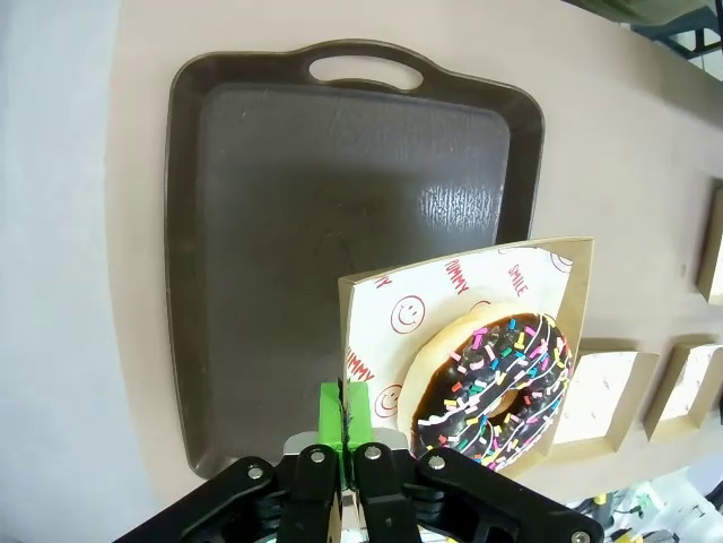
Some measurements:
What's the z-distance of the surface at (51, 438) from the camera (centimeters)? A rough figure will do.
55 cm
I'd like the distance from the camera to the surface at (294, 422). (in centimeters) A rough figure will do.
38 cm
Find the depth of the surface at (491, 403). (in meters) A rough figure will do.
0.17 m
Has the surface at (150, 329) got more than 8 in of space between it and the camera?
yes
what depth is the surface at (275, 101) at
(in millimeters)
293 mm
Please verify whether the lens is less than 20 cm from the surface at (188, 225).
no
